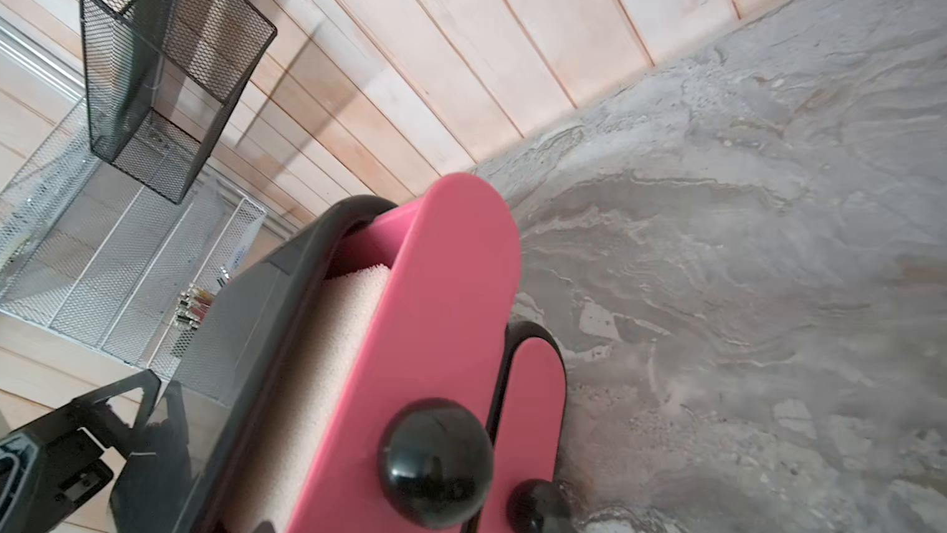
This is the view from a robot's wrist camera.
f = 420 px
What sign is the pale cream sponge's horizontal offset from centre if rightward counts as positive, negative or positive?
negative

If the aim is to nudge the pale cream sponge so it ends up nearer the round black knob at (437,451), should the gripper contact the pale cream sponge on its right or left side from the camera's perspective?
left

